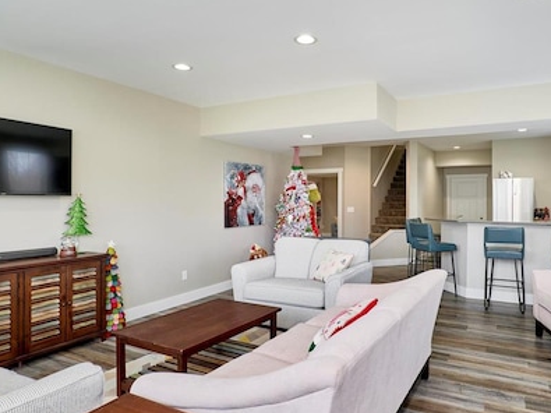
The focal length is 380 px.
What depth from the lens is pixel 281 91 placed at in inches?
172

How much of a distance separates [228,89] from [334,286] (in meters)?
2.53

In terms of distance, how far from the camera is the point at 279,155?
681 cm

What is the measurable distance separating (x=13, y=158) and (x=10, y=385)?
7.29 ft

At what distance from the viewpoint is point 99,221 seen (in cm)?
419

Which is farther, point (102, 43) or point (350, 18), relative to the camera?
point (102, 43)

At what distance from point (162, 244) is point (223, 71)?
2.25 m

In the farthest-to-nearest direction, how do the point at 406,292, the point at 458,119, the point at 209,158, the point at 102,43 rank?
the point at 209,158, the point at 458,119, the point at 102,43, the point at 406,292

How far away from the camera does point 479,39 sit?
2.78m

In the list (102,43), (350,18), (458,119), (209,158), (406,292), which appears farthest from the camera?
(209,158)

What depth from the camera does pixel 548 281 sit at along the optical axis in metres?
3.36

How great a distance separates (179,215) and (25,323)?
209cm

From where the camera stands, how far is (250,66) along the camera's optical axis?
11.8 ft

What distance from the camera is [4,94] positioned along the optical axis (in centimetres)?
350

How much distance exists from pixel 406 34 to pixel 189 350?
2701 millimetres

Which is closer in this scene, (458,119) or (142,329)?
(142,329)

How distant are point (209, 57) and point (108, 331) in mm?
2805

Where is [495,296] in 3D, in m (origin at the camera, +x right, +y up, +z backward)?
(3.00, -1.22, -4.79)

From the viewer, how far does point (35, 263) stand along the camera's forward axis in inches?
130

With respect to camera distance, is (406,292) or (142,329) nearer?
(406,292)

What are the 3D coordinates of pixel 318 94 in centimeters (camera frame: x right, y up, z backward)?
(52, 129, -426)

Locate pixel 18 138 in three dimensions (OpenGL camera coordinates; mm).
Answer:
(-2143, 578, -3491)

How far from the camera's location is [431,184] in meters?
8.61
